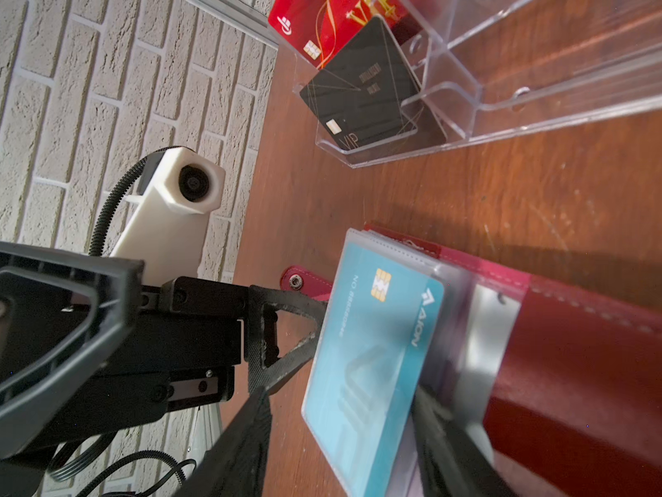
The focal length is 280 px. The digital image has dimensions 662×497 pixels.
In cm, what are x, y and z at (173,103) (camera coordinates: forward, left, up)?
(56.7, 31.3, 27.2)

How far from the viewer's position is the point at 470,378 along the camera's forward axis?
0.297 ft

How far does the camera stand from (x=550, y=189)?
0.273 ft

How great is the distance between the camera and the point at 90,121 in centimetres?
51.2

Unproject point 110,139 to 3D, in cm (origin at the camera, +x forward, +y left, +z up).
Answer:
(52.7, 40.5, 18.9)

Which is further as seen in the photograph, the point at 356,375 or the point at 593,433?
the point at 356,375

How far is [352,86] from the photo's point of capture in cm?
13.4

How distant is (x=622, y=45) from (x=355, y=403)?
132 mm

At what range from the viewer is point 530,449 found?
7.6cm

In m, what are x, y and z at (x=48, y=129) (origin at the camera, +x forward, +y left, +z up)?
(0.489, 0.479, 0.191)

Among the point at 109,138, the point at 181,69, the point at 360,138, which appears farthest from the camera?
the point at 181,69

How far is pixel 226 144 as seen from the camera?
0.62 meters

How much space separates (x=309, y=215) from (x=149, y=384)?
6.50 inches

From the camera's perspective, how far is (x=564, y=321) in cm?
7.4

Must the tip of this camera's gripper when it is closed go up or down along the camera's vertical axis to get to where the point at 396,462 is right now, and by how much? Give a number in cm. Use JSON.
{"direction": "down", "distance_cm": 1.8}

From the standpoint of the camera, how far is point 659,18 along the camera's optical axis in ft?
0.22

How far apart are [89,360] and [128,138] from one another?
0.60 meters

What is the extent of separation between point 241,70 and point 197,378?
25.22 inches

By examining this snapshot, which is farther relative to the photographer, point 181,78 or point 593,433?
point 181,78

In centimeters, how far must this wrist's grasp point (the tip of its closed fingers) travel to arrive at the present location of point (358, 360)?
1.9

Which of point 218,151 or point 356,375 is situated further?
point 218,151

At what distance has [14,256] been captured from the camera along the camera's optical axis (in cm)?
9.7

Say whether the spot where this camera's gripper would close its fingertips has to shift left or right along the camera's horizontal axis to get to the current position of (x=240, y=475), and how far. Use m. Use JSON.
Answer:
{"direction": "left", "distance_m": 0.023}

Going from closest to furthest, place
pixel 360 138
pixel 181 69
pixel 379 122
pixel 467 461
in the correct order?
pixel 467 461 < pixel 379 122 < pixel 360 138 < pixel 181 69

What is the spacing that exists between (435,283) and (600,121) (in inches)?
2.44

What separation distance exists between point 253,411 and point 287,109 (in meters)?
0.40

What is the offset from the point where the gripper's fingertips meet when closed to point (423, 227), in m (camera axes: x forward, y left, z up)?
(0.033, -0.041, 0.058)
